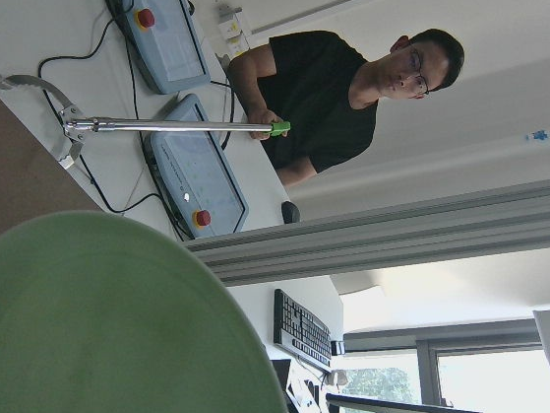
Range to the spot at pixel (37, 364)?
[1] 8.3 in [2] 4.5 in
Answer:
[1]
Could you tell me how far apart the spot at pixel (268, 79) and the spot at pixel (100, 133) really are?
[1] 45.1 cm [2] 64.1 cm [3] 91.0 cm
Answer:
[3]
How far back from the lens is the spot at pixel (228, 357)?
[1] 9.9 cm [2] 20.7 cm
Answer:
[2]
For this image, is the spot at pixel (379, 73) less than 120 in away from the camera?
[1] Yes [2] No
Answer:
[1]
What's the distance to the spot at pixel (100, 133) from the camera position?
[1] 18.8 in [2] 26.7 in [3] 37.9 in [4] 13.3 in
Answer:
[2]
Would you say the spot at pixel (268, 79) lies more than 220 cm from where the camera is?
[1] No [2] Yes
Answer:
[1]
